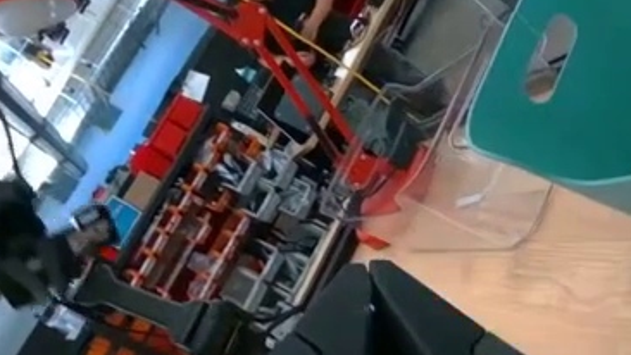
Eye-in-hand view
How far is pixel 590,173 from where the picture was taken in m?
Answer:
0.33
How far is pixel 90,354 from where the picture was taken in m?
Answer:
2.86
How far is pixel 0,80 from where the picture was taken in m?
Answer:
3.23
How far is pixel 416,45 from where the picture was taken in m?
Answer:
3.51
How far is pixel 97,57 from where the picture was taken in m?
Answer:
4.55
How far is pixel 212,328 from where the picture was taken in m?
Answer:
0.72
